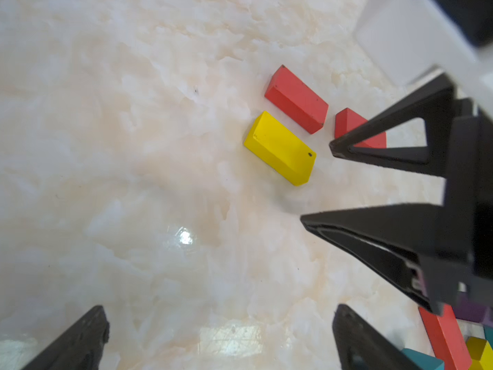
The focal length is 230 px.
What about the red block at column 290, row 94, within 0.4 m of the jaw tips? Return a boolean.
True
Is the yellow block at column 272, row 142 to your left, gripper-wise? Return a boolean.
False
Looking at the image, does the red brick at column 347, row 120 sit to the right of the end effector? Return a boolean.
True
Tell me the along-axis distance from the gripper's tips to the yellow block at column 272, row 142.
~0.119 m
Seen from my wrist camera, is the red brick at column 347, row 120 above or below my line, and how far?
Up 0.039 m
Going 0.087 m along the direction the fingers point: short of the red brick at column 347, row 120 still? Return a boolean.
True
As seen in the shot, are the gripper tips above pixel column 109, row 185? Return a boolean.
False
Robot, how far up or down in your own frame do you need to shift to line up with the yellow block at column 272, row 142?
Up 0.034 m
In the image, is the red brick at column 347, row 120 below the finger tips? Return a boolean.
False
